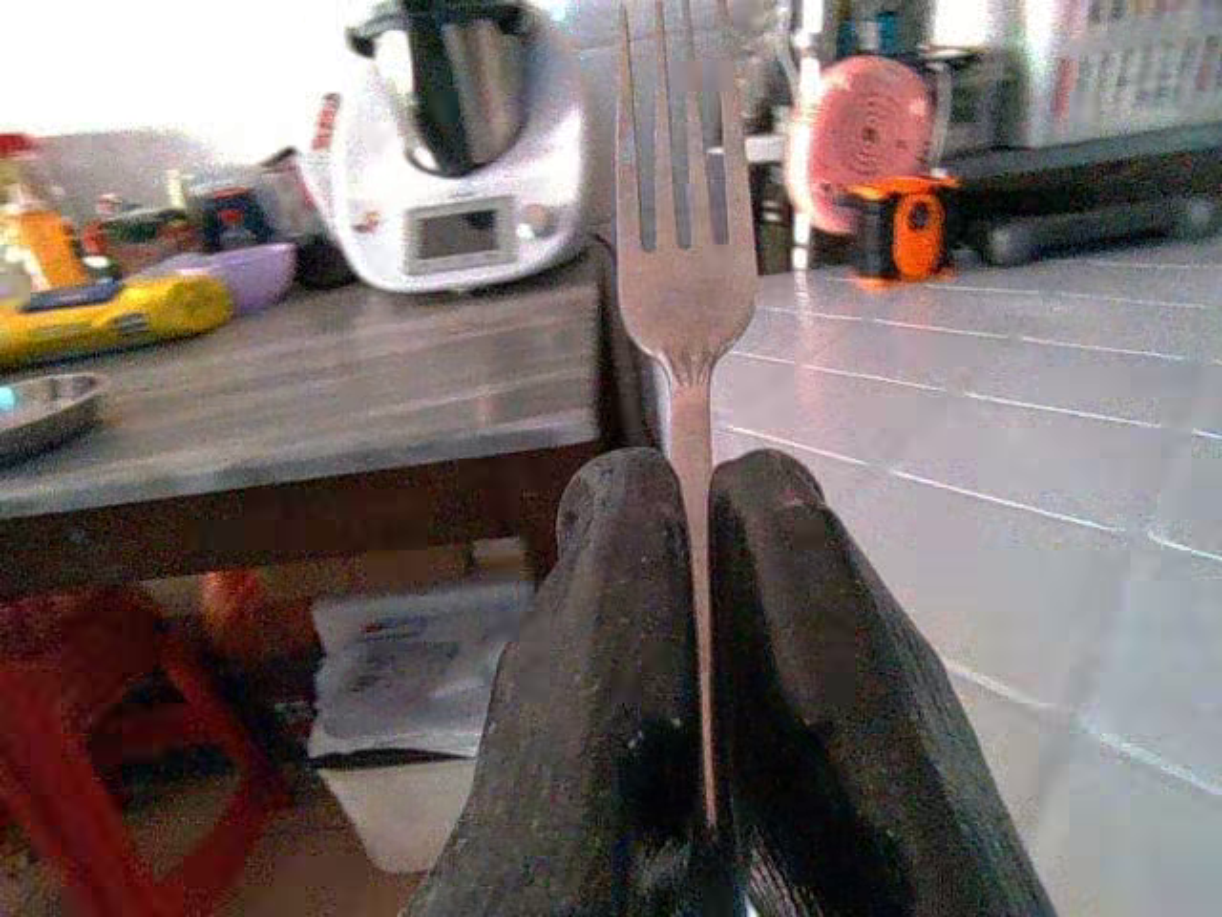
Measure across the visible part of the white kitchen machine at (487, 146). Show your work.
Physical size ~ 30.4 cm
Edges: (329, 146), (587, 146)
Apparent size = 587 - 329 = 258 px
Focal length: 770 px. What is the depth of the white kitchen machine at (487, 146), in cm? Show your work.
Distance = focal length * physical size / apparent size = 770 * 30.4 / 258 = 90.7 cm
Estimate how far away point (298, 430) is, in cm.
52.8
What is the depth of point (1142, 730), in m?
0.205
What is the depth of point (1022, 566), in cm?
27.8
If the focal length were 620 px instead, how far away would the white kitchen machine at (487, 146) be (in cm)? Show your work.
Distance = focal length * physical size / apparent size = 620 * 30.4 / 258 = 73.1 cm
